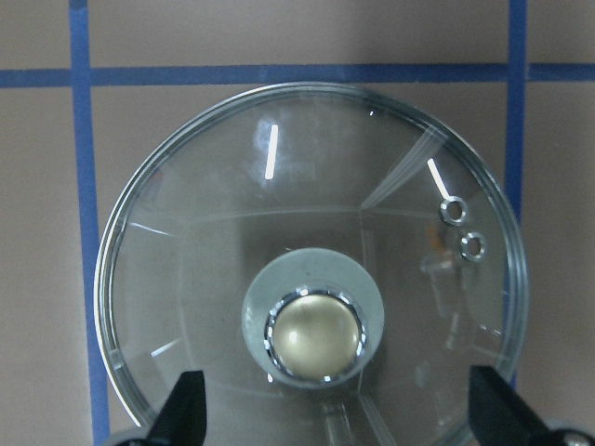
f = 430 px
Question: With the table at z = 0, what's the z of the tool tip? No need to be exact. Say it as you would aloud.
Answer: nine centimetres

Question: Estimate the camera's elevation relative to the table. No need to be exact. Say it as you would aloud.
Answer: twenty-four centimetres

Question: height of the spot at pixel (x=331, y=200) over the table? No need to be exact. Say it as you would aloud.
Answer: zero centimetres

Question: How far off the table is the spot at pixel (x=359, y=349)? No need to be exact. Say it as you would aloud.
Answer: seven centimetres

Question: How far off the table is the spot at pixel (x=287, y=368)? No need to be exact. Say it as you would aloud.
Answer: seven centimetres

